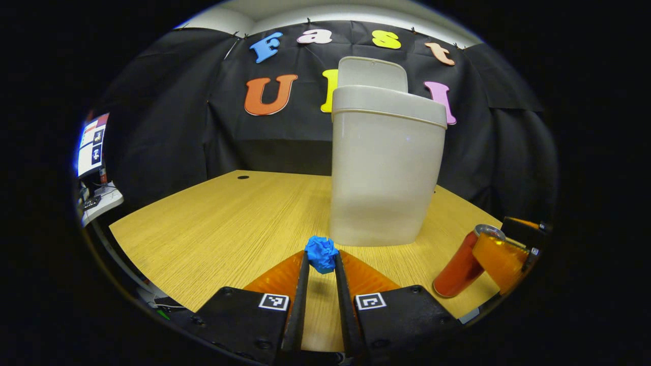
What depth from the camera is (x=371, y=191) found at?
216mm

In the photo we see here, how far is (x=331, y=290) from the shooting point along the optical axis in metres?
0.161

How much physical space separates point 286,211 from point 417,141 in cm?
29.9

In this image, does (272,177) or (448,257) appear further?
(272,177)

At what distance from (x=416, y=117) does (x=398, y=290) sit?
0.219m

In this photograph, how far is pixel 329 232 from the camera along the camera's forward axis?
0.275 m

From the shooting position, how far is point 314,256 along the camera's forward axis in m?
0.132

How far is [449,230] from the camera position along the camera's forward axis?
0.921ft

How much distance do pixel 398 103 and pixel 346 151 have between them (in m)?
0.104

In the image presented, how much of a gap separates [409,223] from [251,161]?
73.7cm

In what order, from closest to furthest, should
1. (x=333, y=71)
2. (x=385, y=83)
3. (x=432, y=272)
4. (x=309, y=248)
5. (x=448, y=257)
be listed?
(x=309, y=248) < (x=432, y=272) < (x=448, y=257) < (x=385, y=83) < (x=333, y=71)

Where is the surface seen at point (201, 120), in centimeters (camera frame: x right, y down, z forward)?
(-66.5, -40.9, 61.8)

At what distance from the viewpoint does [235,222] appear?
28.3 centimetres

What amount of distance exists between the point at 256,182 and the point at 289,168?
0.217 m

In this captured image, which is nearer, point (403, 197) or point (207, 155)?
point (403, 197)

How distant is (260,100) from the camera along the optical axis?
668 mm

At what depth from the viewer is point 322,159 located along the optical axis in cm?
69.7

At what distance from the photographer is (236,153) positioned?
0.728 metres

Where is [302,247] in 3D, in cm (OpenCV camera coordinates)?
(-3.4, 10.9, 24.0)

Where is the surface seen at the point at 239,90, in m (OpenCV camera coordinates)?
(-0.456, -0.591, 0.645)

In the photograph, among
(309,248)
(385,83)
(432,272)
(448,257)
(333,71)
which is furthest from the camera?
(333,71)

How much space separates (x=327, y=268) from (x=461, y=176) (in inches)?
33.66

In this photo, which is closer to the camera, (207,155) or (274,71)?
(274,71)
